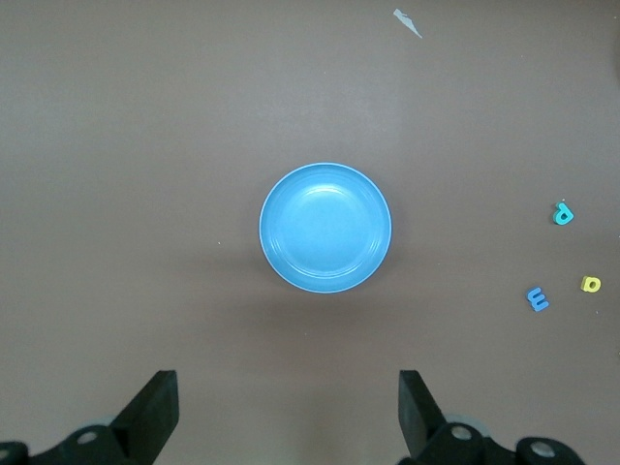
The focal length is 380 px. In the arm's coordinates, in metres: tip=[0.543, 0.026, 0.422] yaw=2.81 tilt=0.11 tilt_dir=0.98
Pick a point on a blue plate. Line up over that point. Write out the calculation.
Blue plate: at (325, 222)
Where the gripper would land: (313, 224)
Offset right in the image ≈ 0.019 m
Offset up in the image ≈ 0.003 m
Image right, in the arm's axes = (cos(yaw), sin(yaw)) = (cos(2.81), sin(2.81)) = (-0.946, 0.326)
Image up, in the arm's axes = (-sin(yaw), cos(yaw)) = (-0.326, -0.946)
Move = offset right × image right + offset up × image up = 0.019 × (-0.946, 0.326) + 0.003 × (-0.326, -0.946) = (-0.019, 0.003) m
Target = tip + move = (0.543, 0.026) + (-0.019, 0.003) = (0.524, 0.029) m
Length of the move = √((-0.019)² + 0.003²) = 0.019 m
Lined up already (within 0.02 m)? 0.019 < 0.02, so yes
